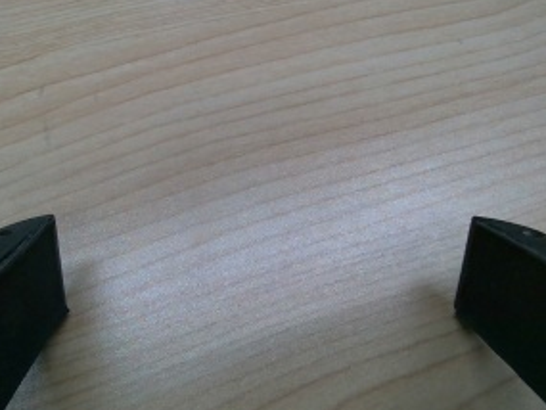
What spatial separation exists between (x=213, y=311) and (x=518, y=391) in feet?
0.229

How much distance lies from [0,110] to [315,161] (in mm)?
94

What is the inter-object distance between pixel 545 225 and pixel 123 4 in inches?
5.73

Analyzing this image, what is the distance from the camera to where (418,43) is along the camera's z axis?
144 millimetres

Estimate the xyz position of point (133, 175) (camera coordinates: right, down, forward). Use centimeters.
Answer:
(-3.8, -0.8, 11.0)

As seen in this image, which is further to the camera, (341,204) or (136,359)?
(341,204)

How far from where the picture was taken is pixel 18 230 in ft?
0.239

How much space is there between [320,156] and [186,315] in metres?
0.057

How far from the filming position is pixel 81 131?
0.115 meters

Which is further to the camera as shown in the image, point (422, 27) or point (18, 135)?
point (422, 27)

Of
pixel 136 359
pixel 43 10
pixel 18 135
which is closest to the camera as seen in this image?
pixel 136 359

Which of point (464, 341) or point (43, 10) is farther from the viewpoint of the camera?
point (43, 10)

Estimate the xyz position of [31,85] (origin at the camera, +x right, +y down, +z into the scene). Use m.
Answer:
(-0.074, -0.037, 0.120)

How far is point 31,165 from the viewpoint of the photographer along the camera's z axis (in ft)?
0.354

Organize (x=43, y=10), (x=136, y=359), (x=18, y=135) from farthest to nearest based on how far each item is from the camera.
(x=43, y=10), (x=18, y=135), (x=136, y=359)

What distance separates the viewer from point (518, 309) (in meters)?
0.078

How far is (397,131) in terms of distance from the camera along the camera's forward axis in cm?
12.6

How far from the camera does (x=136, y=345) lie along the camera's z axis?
0.092 meters

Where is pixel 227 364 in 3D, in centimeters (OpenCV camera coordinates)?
(-1.1, 3.6, 9.3)

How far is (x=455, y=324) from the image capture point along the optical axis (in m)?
0.104

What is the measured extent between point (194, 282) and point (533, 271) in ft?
0.222

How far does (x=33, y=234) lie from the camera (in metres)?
0.072
